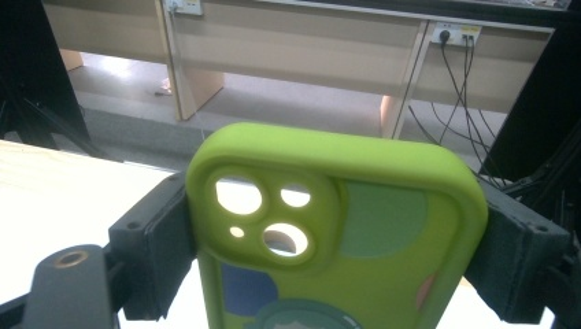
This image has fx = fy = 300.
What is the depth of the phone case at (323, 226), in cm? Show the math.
True size ≈ 7.6 cm
Edges: (192, 226), (484, 226)
Size in the image = 484 − 192 = 292 px
Depth = focal length × true size / size in the image = 300 × 7.6 / 292 = 7.8 cm
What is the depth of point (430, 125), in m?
1.78
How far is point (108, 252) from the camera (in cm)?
6.6
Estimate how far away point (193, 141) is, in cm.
159.6
